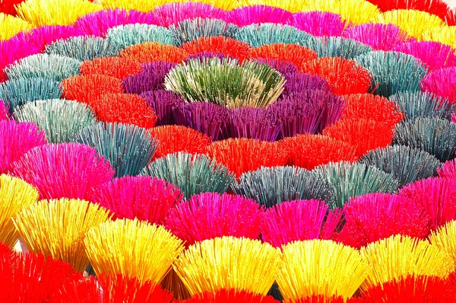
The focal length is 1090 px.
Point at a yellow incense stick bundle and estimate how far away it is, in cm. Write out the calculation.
Location: (229, 266)
Endpoints: (174, 267), (280, 264)
Span in the image = sqrt((280 - 174)**2 + (267 - 264)**2) = 106 px
Physical span ~ 30.9 cm
Depth = focal length * physical span / span in the image = 1090 * 30.9 / 106 = 317.7 cm
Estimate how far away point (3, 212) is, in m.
3.499
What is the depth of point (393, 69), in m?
4.914
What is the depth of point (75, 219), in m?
3.397
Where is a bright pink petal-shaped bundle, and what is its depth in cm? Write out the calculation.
Location: (63, 170)
Endpoints: (11, 167), (113, 173)
Span in the image = sqrt((113 - 11)**2 + (173 - 167)**2) = 102 px
Physical span ~ 35.3 cm
Depth = focal length * physical span / span in the image = 1090 * 35.3 / 102 = 377.2 cm
